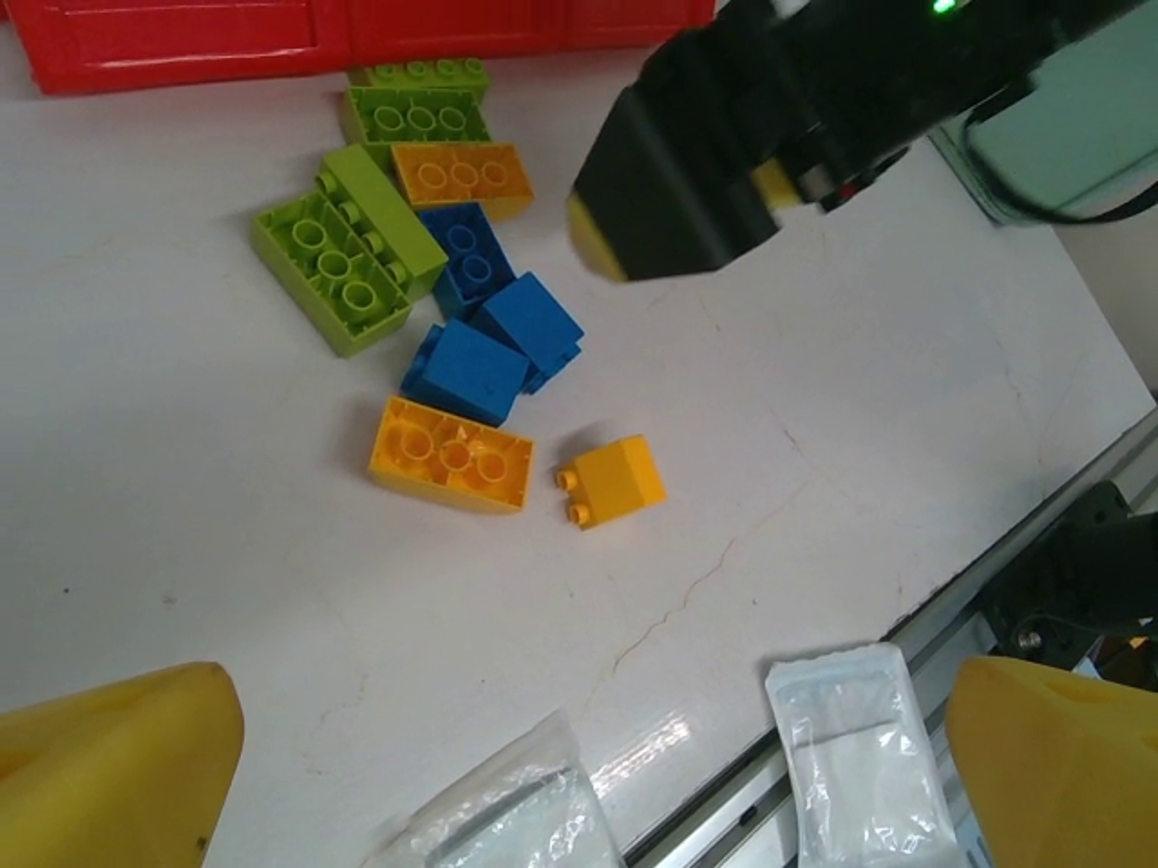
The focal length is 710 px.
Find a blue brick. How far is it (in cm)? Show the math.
Pixel: (464, 375)
Endpoints: (418, 351), (515, 399)
Apparent size = √((515 - 418)² + (399 - 351)²) = 108 px
Actual size ≈ 4.5 cm
Depth = focal length × actual size / apparent size = 710 × 4.5 / 108 = 29.6 cm
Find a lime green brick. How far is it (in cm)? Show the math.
Pixel: (424, 73)
Endpoints: (374, 65), (489, 82)
Apparent size = √((489 - 374)² + (82 - 65)²) = 116 px
Actual size ≈ 5.7 cm
Depth = focal length × actual size / apparent size = 710 × 5.7 / 116 = 34.9 cm
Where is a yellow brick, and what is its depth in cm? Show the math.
Pixel: (612, 480)
Endpoints: (570, 497), (653, 466)
Apparent size = √((653 - 570)² + (497 - 466)²) = 89 px
Actual size ≈ 4.0 cm
Depth = focal length × actual size / apparent size = 710 × 4.0 / 89 = 31.9 cm
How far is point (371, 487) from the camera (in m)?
0.29
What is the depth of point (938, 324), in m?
0.51
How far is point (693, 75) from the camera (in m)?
0.19
